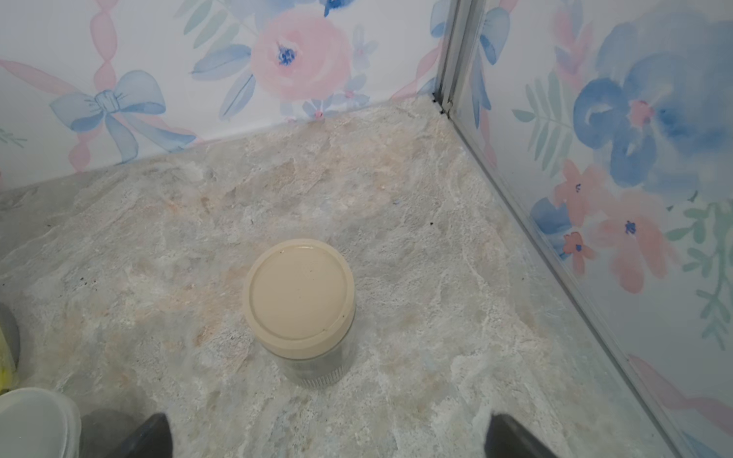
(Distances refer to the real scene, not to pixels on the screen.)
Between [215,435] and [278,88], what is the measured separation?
0.44 metres

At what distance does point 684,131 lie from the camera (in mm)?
276

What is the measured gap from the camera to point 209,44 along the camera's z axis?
435 mm

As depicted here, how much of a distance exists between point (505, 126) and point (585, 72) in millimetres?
142

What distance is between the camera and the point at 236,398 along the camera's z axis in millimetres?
301

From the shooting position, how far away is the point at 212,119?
0.50m

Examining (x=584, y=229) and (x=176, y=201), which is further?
(x=176, y=201)

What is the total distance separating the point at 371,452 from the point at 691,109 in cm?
35.1

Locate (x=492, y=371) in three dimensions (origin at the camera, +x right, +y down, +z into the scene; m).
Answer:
(0.119, 0.129, 0.324)

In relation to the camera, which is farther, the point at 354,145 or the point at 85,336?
the point at 354,145

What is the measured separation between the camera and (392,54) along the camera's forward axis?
0.53 metres

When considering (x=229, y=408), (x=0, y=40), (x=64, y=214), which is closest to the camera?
(x=229, y=408)

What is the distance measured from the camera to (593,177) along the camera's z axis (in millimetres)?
366

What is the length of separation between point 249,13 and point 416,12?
23.4 cm

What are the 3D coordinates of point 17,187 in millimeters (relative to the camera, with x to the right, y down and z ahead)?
(-539, -60, 462)

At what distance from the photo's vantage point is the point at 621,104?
316 mm

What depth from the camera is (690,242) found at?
0.29m

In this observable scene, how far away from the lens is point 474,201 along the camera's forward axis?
1.445 feet

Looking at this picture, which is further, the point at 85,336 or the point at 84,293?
the point at 84,293

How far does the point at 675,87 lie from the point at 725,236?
109mm

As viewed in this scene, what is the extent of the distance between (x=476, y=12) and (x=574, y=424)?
46.4 cm

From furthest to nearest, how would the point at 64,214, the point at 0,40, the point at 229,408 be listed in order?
the point at 64,214
the point at 0,40
the point at 229,408

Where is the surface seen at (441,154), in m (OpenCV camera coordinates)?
(0.103, -0.098, 0.488)
